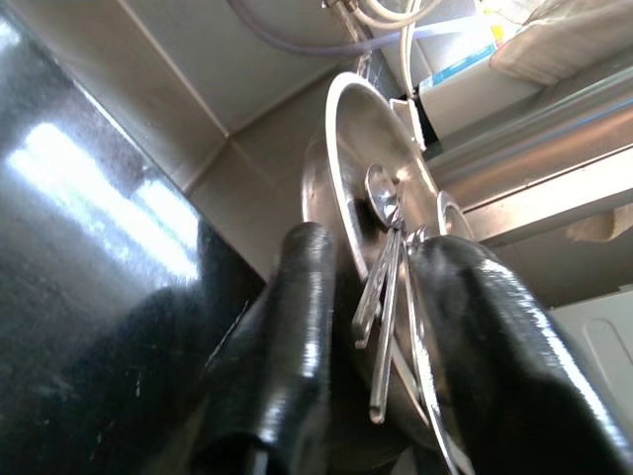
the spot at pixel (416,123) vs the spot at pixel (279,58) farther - The spot at pixel (279,58)
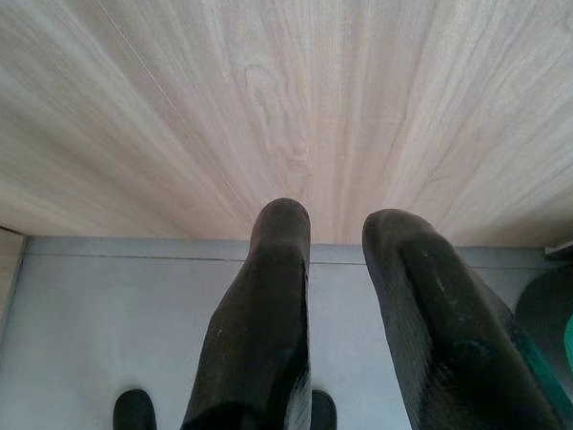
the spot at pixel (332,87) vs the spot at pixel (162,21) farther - The spot at pixel (332,87)
